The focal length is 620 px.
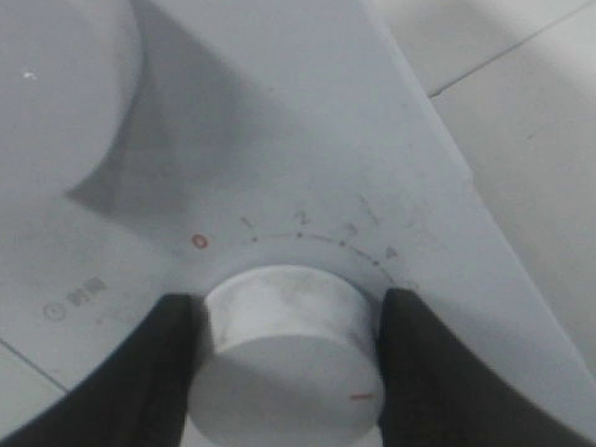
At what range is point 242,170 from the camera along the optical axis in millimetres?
109

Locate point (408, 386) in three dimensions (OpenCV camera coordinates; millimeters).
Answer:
(17, 25, 99)

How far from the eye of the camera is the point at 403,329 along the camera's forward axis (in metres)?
0.105

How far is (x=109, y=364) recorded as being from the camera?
0.296 feet

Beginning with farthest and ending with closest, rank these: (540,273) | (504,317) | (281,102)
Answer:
(540,273) > (504,317) > (281,102)

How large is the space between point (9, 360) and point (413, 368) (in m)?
0.080

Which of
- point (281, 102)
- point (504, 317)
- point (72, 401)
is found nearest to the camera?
point (72, 401)

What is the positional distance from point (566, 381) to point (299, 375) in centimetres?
7.6

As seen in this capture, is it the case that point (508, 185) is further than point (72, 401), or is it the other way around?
point (508, 185)

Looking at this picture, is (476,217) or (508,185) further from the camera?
(508,185)

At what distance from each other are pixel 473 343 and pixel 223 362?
60 mm

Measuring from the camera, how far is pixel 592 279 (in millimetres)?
236

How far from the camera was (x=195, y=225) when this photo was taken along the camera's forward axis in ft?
0.373

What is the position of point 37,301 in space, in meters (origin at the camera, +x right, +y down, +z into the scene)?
(-0.050, 0.015, 0.118)

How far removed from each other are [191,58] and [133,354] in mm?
46

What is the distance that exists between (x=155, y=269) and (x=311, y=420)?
40 mm

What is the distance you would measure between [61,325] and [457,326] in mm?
81

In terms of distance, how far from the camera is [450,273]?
4.99 inches

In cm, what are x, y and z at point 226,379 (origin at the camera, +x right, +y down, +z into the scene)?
(-1.2, 2.6, 10.7)

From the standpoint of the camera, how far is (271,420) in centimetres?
11.4

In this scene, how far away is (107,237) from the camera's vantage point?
11.2cm

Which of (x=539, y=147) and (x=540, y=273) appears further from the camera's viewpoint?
(x=539, y=147)

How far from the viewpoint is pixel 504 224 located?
280 mm
